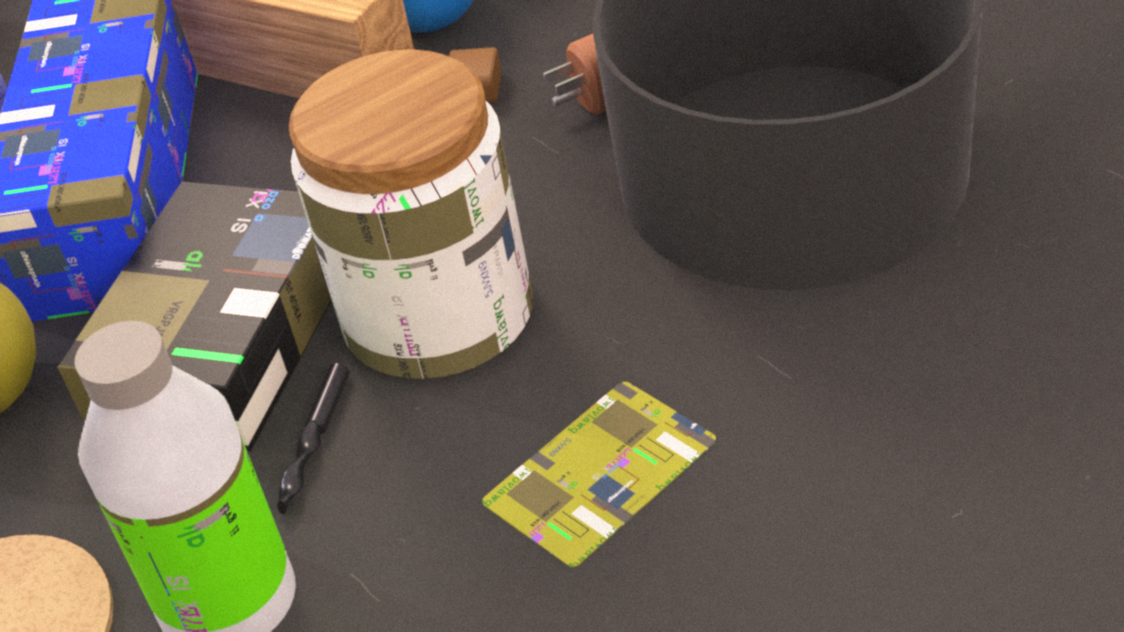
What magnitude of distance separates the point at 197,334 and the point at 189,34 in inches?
10.13

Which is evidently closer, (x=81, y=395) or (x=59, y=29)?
(x=81, y=395)

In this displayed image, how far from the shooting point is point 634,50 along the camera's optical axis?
0.816 metres

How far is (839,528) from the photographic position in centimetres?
65.8

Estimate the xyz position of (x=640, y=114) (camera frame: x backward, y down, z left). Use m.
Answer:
(-0.727, -0.086, -0.034)

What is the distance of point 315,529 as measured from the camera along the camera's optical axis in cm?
69.3

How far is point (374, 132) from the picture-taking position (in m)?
0.679

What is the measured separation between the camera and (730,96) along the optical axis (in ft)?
2.816

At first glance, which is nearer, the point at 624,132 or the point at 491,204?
the point at 491,204

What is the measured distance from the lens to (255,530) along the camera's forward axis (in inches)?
24.86

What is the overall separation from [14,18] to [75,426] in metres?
0.358

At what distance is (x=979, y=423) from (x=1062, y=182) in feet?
0.513

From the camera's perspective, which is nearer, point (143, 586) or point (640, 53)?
point (143, 586)

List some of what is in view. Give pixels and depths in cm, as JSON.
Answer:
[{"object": "card", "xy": [598, 473], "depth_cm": 69.4}, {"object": "box", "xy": [222, 295], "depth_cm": 74.3}]

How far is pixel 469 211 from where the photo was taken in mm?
689

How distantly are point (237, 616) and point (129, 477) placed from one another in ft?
0.277

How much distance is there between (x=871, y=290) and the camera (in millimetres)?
751

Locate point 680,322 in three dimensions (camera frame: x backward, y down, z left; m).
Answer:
(-0.752, 0.003, -0.052)
